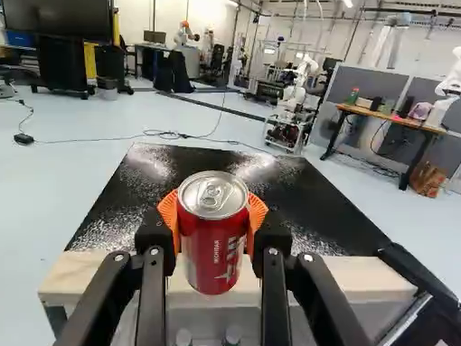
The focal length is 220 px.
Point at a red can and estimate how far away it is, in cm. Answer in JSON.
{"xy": [218, 255], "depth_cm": 17.0}
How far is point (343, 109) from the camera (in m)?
2.705
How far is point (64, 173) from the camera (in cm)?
168.9
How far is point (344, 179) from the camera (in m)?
2.449
